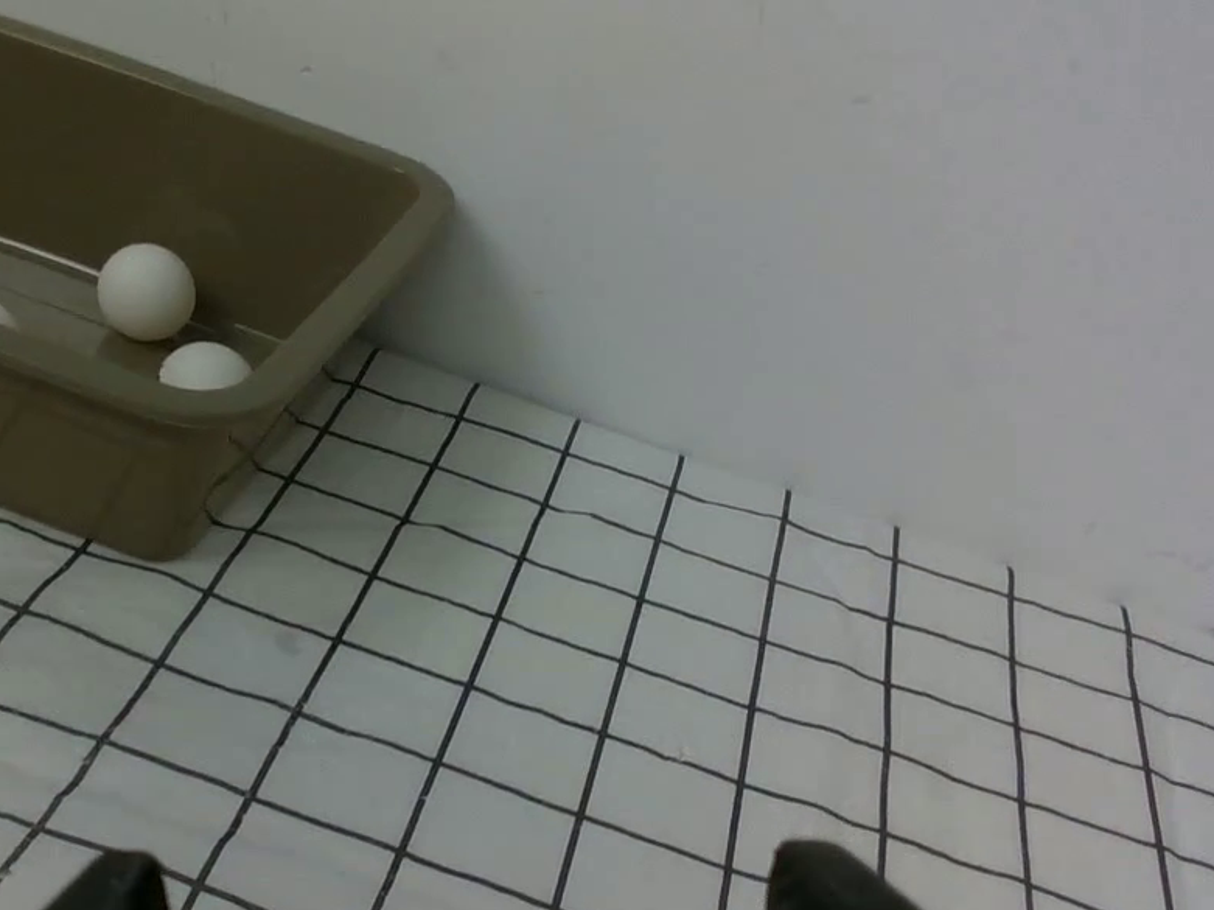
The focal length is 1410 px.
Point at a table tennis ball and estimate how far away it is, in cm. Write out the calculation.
Pixel: (142, 282)
Opposite edges: (97, 291), (195, 291)
Span in pixels = 195 - 97 = 98 px
Real span ≈ 4.0 cm
Distance from the camera = focal length · real span / span in pixels = 1410 · 4.0 / 98 = 57.6 cm
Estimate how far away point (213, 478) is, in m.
0.474
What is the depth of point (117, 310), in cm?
58.6
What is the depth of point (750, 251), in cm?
56.0
